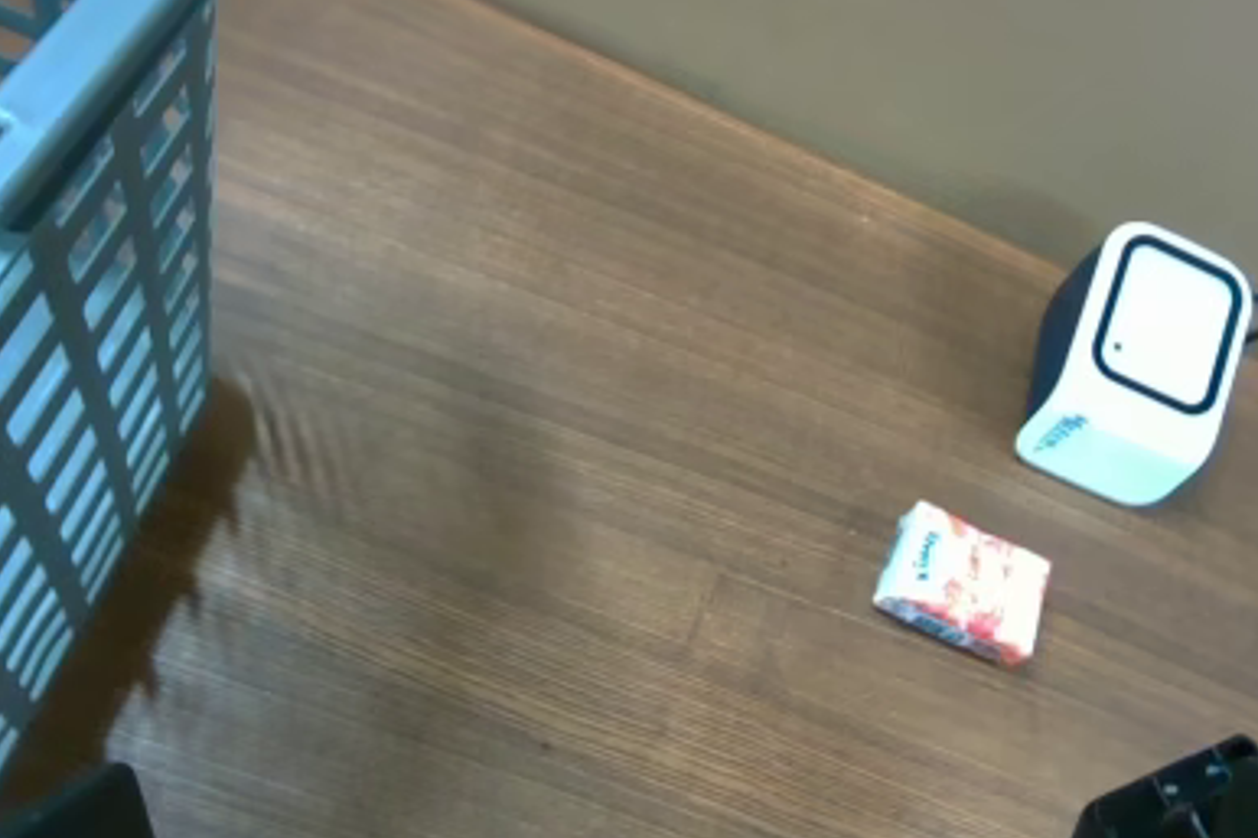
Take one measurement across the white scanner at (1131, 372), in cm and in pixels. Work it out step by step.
True size ≈ 14.0 cm
Opposite edges: (1092, 490), (1177, 236)
Size in the image = √((1177 - 1092)² + (490 - 236)²) = 268 px
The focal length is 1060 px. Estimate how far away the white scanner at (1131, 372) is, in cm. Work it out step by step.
Distance = focal length × true size / size in the image = 1060 × 14.0 / 268 = 55.4 cm
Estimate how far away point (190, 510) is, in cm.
44.5
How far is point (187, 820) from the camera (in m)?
0.394
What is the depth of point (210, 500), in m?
0.449
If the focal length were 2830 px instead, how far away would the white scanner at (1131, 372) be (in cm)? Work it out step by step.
Distance = focal length × true size / size in the image = 2830 × 14.0 / 268 = 147.8 cm
